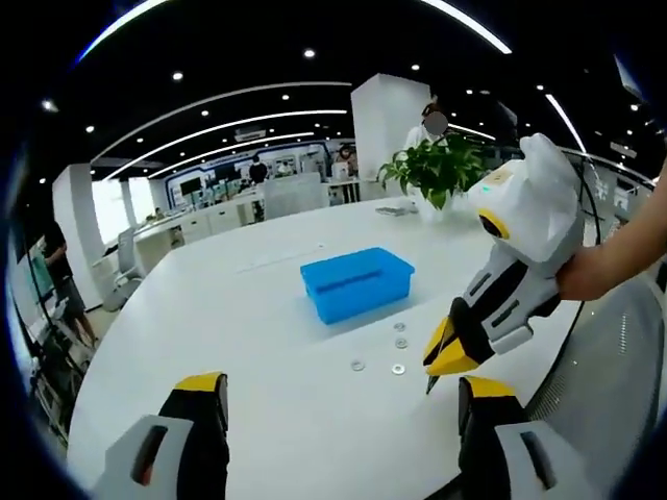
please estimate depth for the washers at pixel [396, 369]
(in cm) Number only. 24.1
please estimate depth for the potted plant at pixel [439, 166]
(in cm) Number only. 59.7
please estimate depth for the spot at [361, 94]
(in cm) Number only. 260.6
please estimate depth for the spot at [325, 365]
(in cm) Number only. 25.8
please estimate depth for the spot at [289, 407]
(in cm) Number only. 20.3
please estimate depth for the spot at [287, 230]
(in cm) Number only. 82.6
